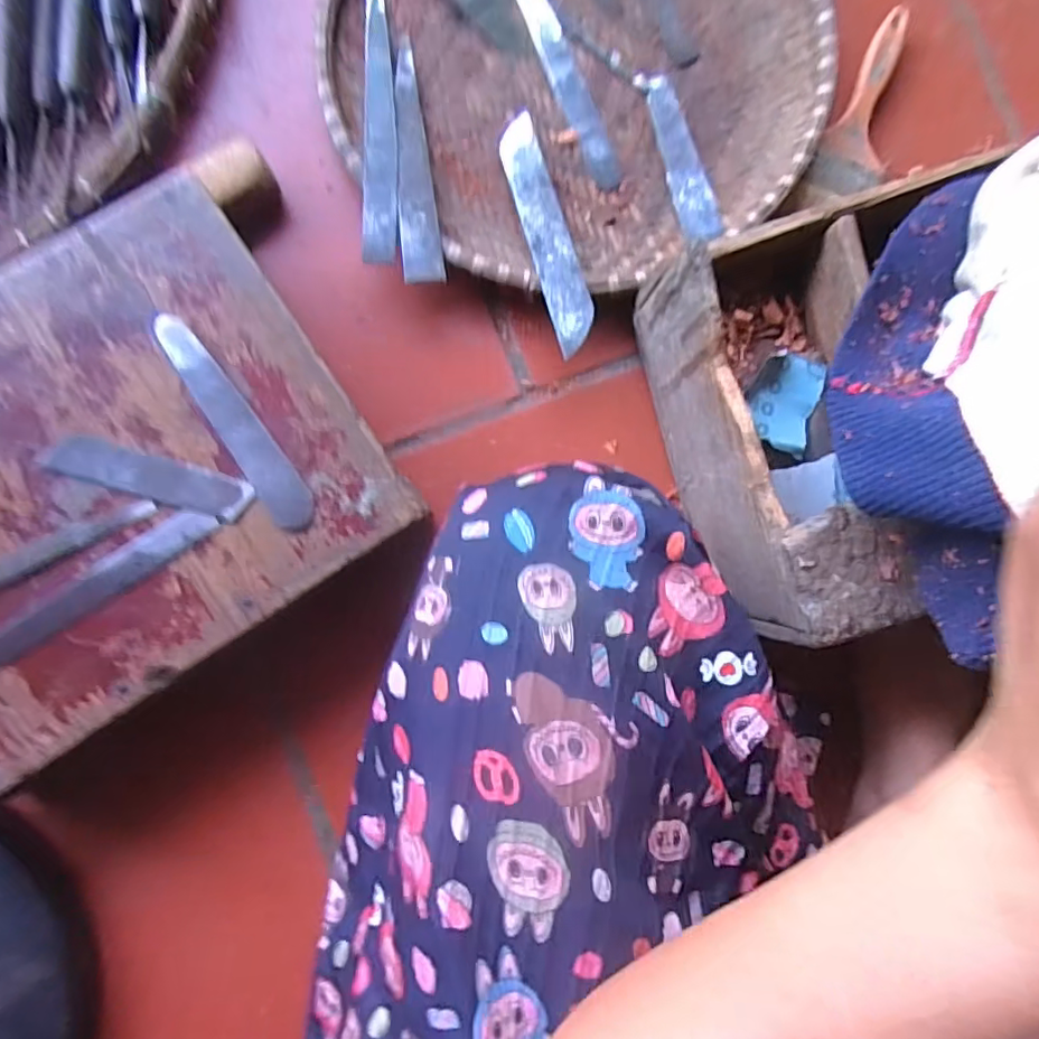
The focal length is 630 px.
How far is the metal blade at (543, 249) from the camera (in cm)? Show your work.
Edge pixels: (510, 122), (582, 344)
Physical span ≈ 15.2 cm
Apparent span = sqrt((582 - 510)^2 + (344 - 122)^2) = 233 px
Depth = focal length * physical span / apparent span = 630 * 15.2 / 233 = 41.1 cm
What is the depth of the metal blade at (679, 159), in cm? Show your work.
Edge pixels: (652, 78), (708, 242)
Physical span ≈ 11.9 cm
Apparent span = sqrt((708 - 652)^2 + (242 - 78)^2) = 173 px
Depth = focal length * physical span / apparent span = 630 * 11.9 / 173 = 43.3 cm
